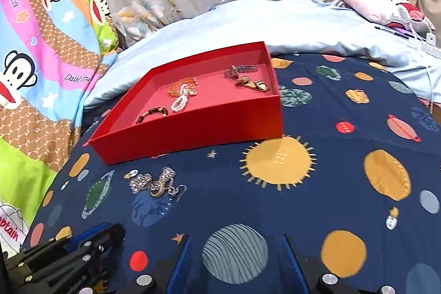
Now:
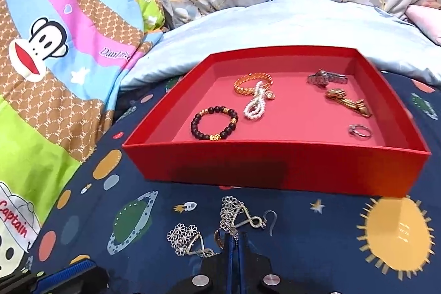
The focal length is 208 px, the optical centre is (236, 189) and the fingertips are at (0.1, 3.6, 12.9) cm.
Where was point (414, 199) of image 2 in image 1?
[294, 136]
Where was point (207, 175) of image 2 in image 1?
[143, 151]
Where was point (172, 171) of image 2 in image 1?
[123, 154]
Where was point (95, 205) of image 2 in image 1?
[72, 193]
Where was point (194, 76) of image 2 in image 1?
[138, 87]
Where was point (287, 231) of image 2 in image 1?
[190, 173]
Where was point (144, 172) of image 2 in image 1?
[105, 160]
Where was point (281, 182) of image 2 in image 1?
[189, 144]
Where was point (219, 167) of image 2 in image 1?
[150, 142]
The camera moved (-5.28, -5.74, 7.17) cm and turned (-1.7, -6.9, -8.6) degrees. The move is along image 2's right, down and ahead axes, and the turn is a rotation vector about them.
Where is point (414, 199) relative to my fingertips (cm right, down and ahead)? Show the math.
In image 1: (294, 136)
Lens distortion: too large to triangulate
Depth by eye ≈ 12.3 cm
Right of the camera ≈ 14.6 cm
Down from the camera ≈ 0.9 cm
Offset = (right, down, depth) − fingertips = (14.6, 0.9, 12.3) − (0.1, 3.6, 12.9) = (14.5, -2.7, -0.6) cm
Between the fingers? no
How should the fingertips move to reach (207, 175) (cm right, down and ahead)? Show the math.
In image 1: (143, 151)
Lens distortion: too large to triangulate
Depth by eye ≈ 16.7 cm
Right of the camera = (x − centre x) × depth / focal length = (207 − 236) × 16.7 / 208 = -2.3 cm
Down from the camera = (y − centre y) × depth / focal length = (175 − 189) × 16.7 / 208 = -1.1 cm
Offset = (right, down, depth) − fingertips = (-2.3, -1.1, 16.7) − (0.1, 3.6, 12.9) = (-2.4, -4.7, 3.8) cm
Between the fingers? no
